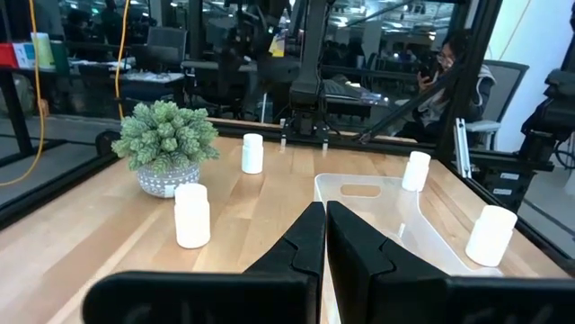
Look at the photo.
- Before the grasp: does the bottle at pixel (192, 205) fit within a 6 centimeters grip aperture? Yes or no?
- Yes.
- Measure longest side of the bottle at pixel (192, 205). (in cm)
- ~8 centimeters.
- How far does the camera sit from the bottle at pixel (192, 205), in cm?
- ~34 centimeters.
